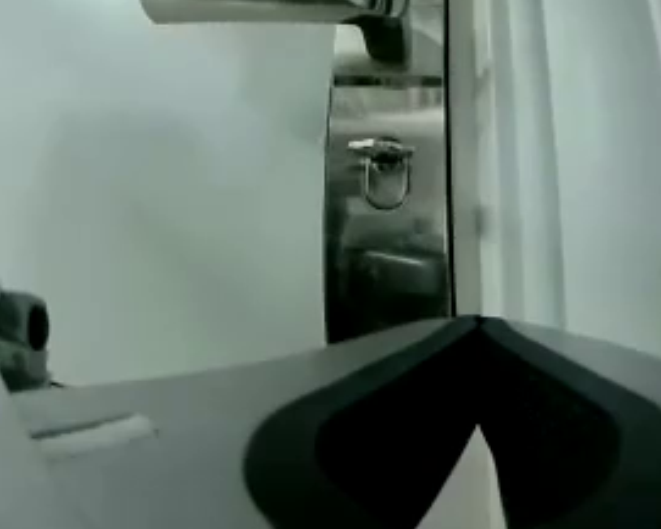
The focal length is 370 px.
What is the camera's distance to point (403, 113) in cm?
18.5

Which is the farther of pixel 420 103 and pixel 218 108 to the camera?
pixel 218 108

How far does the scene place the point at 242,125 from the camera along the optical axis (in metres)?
0.223

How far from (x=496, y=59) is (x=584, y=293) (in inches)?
5.13

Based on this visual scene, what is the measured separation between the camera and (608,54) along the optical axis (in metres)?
0.125

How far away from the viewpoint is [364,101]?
0.190 metres

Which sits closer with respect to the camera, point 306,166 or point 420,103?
point 420,103

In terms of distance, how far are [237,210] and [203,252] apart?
0.032 metres

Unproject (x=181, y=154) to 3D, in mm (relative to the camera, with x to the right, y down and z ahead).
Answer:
(-93, -61, 232)

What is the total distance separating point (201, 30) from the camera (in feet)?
0.737

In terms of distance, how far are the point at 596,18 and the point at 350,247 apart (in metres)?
0.182

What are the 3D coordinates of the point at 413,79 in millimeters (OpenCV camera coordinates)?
(39, -98, 181)

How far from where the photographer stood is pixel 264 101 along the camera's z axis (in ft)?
0.717

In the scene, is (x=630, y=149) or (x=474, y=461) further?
(x=474, y=461)

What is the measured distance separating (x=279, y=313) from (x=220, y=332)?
0.038 metres

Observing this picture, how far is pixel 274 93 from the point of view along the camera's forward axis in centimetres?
21.7

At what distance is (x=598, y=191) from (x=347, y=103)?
14.1 centimetres

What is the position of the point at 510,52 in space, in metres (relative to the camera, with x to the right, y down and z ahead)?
(0.086, -0.107, 0.151)

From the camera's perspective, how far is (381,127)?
0.189 m

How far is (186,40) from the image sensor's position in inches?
8.96

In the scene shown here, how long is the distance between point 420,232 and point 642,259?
0.112 metres
